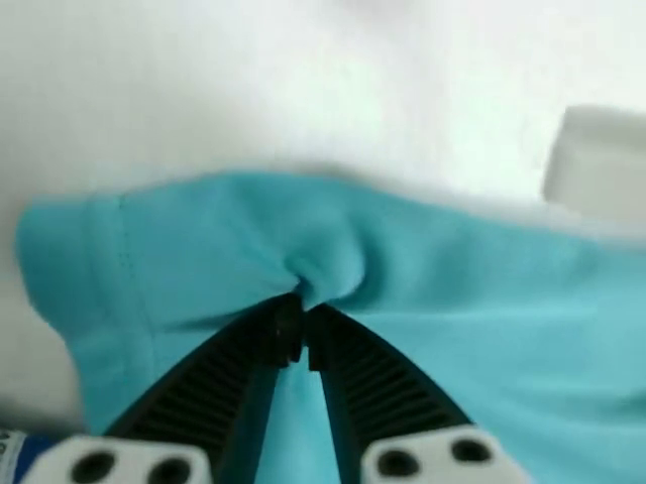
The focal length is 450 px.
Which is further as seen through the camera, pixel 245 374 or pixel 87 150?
pixel 87 150

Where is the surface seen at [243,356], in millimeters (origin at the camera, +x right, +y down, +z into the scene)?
(-18, 27, 106)

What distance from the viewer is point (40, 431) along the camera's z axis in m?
0.149

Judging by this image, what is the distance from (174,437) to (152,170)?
0.077 m

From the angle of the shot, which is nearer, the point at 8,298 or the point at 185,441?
the point at 185,441

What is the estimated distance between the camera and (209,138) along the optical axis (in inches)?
5.09

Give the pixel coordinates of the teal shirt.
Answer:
(454, 282)

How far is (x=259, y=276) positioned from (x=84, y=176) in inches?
2.25

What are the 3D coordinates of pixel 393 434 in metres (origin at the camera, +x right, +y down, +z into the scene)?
(0.012, 0.034, 0.081)

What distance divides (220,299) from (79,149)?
0.187 feet

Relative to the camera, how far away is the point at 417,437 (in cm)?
7.8

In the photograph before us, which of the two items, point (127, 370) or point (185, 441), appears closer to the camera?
point (185, 441)

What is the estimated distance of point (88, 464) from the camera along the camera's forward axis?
72mm

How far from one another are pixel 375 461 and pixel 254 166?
0.087 meters

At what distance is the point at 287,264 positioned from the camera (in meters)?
0.131

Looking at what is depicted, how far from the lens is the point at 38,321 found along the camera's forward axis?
0.135 metres

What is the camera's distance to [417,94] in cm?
13.0

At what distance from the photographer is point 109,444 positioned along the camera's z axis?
75 millimetres
